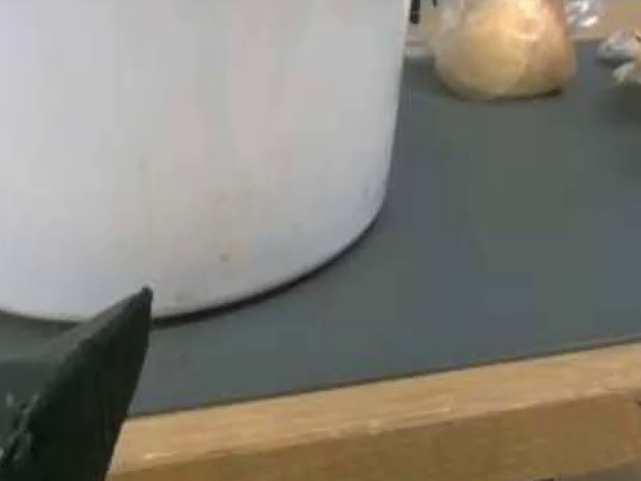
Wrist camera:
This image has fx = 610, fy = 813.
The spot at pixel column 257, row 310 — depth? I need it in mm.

206

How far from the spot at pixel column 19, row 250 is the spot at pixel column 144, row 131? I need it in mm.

52

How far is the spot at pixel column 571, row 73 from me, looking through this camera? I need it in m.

0.412

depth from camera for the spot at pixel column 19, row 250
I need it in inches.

7.3

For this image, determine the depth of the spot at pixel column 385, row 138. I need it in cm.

23.8

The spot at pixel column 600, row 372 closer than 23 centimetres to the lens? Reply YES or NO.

YES

